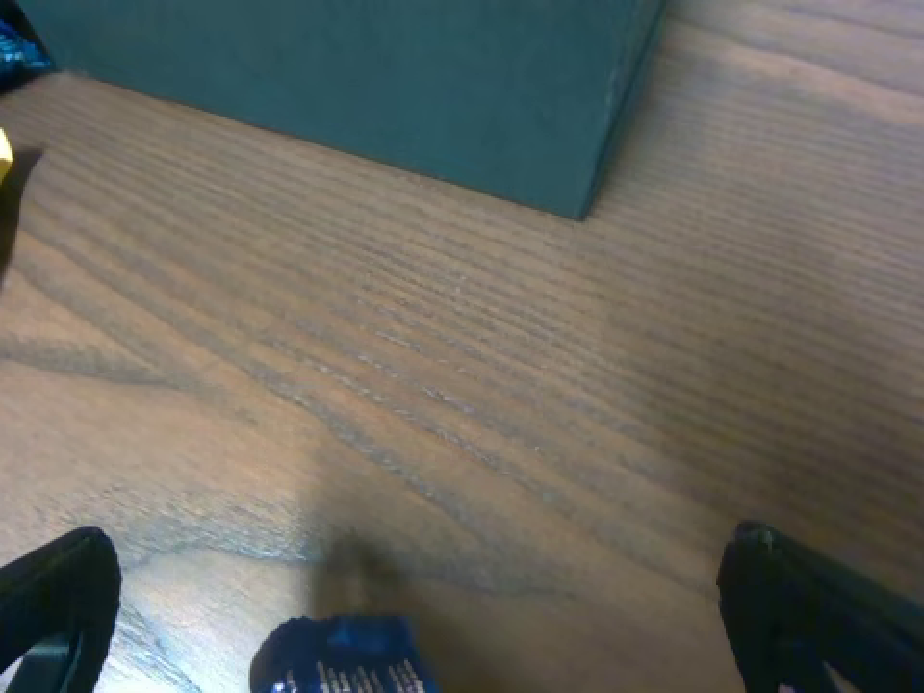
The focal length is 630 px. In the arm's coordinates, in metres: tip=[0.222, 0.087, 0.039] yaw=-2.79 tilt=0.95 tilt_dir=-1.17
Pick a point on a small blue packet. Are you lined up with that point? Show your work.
Small blue packet: at (345, 653)
Spot straight below the gripper: (429, 613)
Offset right in the picture: about -0.015 m
Offset up in the picture: about -0.009 m
Picture right, in the arm's axes = (cos(yaw), sin(yaw)) = (cos(-2.79), sin(-2.79)) = (-0.939, -0.344)
Picture up, in the arm's axes = (-sin(yaw), cos(yaw)) = (0.344, -0.939)
Move = offset right * picture right + offset up * picture up = -0.015 * (-0.939, -0.344) + (-0.009) * (0.344, -0.939) = (0.011, 0.014) m
Target = tip + move = (0.222, 0.087) + (0.011, 0.014) = (0.233, 0.101) m
Distance to move = sqrt(0.011^2 + 0.014^2) = 0.018 m
Lined up (within 0.02 m)? 0.018 < 0.02, so yes
